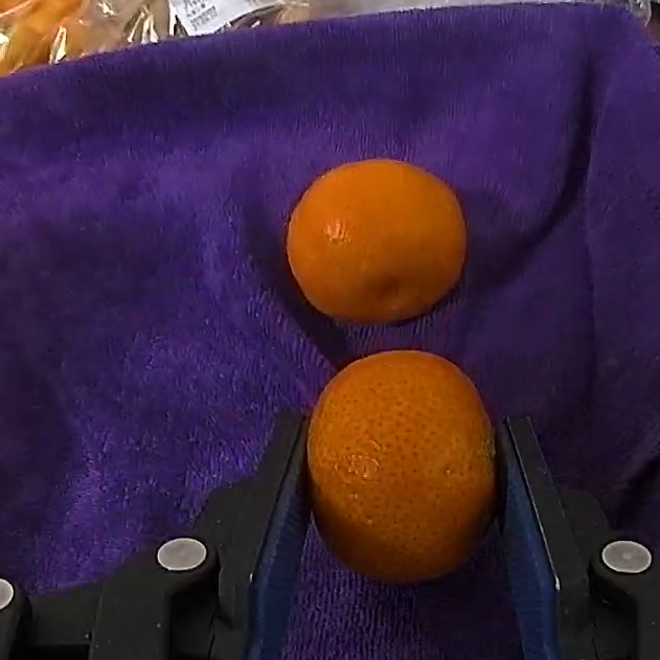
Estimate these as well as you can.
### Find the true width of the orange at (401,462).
Roughly 30 mm.

